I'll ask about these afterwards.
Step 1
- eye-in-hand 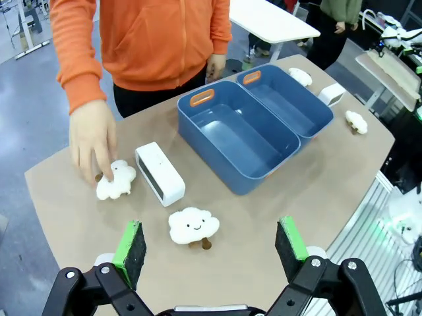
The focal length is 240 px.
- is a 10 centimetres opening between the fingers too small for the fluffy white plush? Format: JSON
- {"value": false}
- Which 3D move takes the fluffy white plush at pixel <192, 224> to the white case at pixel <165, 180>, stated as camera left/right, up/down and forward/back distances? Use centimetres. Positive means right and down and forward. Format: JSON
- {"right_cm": -5.5, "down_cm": -8.3, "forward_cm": 1.5}
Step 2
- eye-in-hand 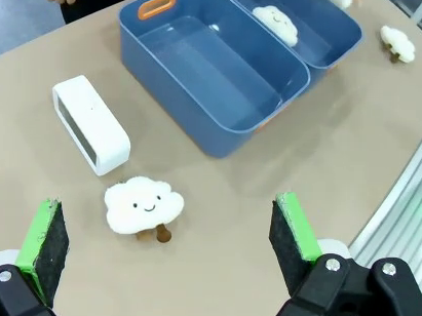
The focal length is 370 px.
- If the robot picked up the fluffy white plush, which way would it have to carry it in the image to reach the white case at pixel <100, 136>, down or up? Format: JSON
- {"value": "up"}
